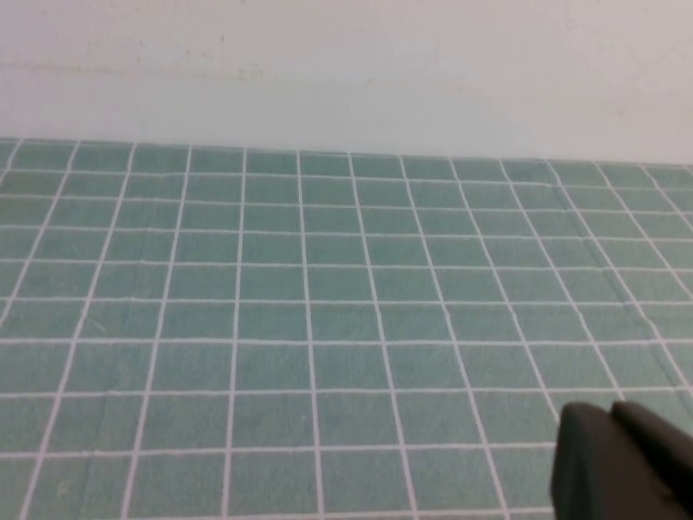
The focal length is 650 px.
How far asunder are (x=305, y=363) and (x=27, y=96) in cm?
36.4

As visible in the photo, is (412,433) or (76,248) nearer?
(412,433)

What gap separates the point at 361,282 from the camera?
49.6 cm

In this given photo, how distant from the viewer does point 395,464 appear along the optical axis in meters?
0.38

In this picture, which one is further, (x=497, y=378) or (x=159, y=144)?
(x=159, y=144)

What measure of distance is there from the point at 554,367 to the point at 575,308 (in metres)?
0.07

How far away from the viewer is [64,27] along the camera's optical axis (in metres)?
0.55

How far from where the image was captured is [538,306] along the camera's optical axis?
500 millimetres

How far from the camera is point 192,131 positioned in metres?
0.62

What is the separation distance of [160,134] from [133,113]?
30 mm

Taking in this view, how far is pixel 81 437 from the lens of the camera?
36.3cm

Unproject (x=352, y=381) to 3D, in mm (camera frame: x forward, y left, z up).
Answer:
(418, -9, -73)

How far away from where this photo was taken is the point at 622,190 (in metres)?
0.65

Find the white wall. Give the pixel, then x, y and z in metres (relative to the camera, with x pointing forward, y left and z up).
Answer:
[347,66], at (0.591, -0.007, 0.182)

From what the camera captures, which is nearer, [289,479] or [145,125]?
[289,479]

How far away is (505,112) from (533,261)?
6.90 inches

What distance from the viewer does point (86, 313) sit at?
43.8 cm

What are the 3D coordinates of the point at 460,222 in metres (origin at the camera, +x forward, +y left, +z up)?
(0.573, -0.106, 0.040)
